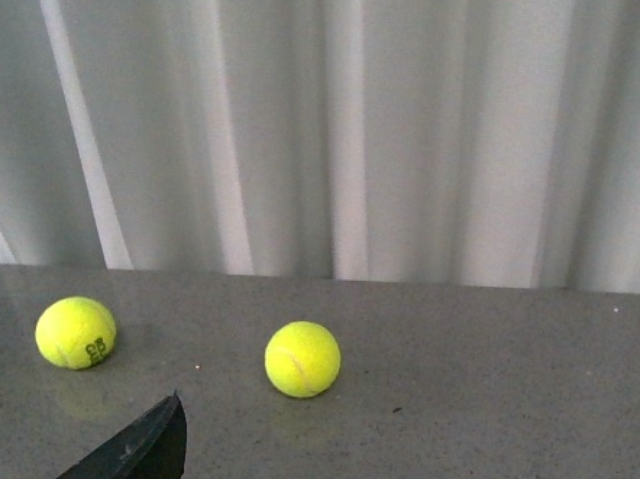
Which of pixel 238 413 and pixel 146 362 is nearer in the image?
pixel 238 413

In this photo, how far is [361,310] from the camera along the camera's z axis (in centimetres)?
65.3

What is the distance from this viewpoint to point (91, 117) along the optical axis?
2.184 ft

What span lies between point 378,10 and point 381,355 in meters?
0.341

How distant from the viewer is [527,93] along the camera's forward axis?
0.599 meters

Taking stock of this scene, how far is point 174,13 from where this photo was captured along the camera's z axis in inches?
24.68

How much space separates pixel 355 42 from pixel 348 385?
1.121 ft

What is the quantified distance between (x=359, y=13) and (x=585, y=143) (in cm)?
28.7

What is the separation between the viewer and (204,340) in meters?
0.610

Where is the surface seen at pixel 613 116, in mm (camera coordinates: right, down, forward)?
(322, -135, 618)

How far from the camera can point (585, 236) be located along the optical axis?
0.685m

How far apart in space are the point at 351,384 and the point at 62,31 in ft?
1.503

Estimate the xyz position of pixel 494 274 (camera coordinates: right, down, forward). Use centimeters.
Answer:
(21.8, 4.3, 70.4)

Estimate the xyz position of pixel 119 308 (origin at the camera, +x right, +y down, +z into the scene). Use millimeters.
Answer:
(-228, 81, 674)

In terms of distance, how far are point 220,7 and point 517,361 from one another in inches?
17.97

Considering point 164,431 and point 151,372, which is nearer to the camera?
point 164,431

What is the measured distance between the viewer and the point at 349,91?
24.57 inches

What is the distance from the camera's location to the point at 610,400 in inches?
19.58

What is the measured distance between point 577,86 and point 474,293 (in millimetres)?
255

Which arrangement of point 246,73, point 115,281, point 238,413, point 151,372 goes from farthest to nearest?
point 115,281 → point 246,73 → point 151,372 → point 238,413

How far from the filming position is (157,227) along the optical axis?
0.747 m

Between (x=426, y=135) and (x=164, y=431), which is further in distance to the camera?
(x=426, y=135)

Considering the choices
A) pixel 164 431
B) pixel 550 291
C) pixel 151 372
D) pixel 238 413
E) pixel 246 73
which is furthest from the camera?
pixel 550 291
